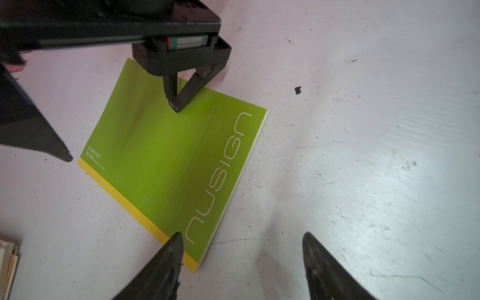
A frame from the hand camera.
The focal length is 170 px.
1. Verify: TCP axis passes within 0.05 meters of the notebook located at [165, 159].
no
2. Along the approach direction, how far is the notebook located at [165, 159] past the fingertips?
The notebook located at [165, 159]: 3.7 inches.
